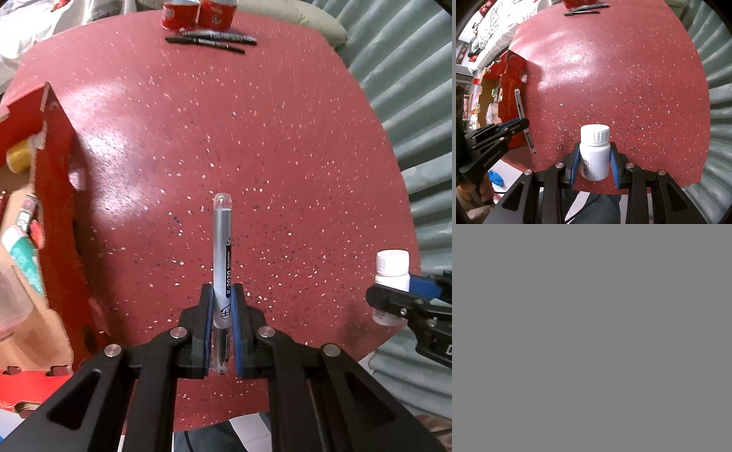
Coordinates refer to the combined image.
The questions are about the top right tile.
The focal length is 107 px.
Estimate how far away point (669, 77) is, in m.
0.18
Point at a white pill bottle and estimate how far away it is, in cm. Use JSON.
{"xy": [594, 151], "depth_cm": 9.4}
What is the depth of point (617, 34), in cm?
20.9
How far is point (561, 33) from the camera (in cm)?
24.4
